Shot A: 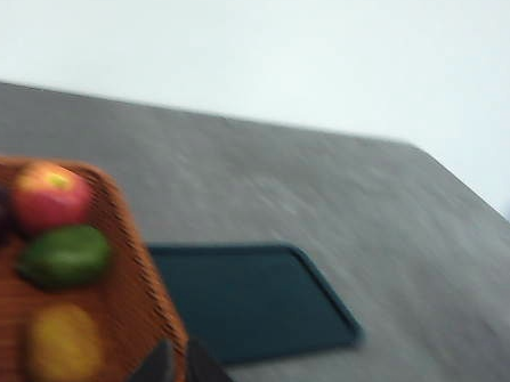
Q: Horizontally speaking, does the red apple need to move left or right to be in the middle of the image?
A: right
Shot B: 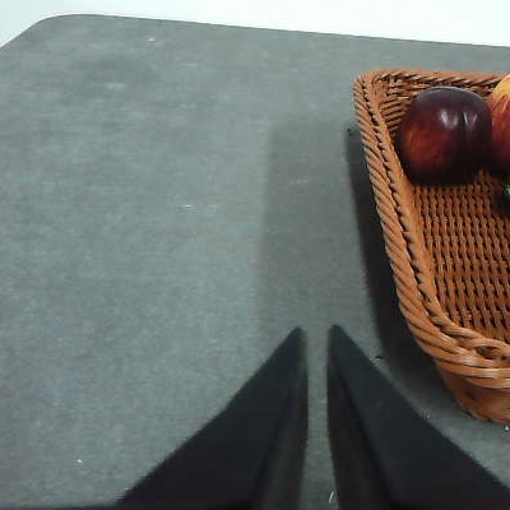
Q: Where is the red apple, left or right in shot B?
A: right
